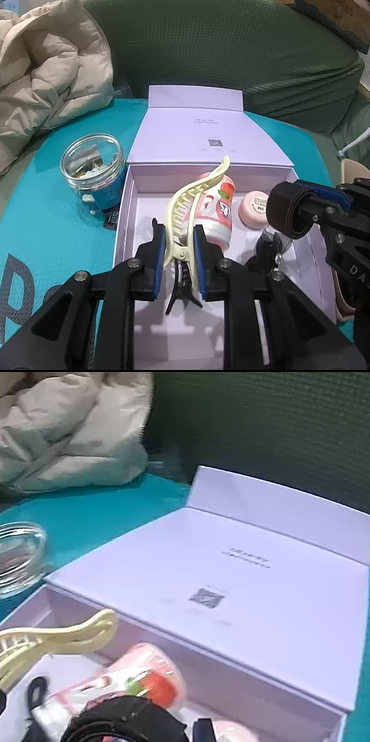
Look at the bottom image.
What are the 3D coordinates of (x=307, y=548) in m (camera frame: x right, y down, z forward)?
(0.129, -0.013, 0.355)

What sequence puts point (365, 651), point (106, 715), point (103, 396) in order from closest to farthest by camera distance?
1. point (106, 715)
2. point (365, 651)
3. point (103, 396)

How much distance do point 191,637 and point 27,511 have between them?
35.0cm

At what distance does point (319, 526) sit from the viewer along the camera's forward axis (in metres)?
0.366

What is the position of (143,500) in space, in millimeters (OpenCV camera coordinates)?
(-54, -76, 456)

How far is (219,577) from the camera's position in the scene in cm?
26.5

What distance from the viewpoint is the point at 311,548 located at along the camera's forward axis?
1.171 ft

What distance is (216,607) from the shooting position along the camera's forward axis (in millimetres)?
228

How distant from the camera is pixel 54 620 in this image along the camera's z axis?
0.258 metres

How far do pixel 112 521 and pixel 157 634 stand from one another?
238 mm

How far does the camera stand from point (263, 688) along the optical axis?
7.18 inches

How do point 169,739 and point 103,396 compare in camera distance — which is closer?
point 169,739

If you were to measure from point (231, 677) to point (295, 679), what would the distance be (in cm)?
3.7

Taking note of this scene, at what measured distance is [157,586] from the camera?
246 millimetres

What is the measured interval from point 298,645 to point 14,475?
43.0 cm

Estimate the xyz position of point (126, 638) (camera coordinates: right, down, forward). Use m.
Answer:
(-0.039, 0.053, 0.223)

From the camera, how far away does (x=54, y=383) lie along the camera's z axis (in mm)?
432

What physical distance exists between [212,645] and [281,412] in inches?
12.10

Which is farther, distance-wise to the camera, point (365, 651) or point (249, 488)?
point (249, 488)

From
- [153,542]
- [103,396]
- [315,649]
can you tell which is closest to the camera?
[315,649]

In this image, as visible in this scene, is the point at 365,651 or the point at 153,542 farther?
the point at 153,542

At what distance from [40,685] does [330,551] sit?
31.0cm

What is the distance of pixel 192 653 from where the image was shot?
197mm
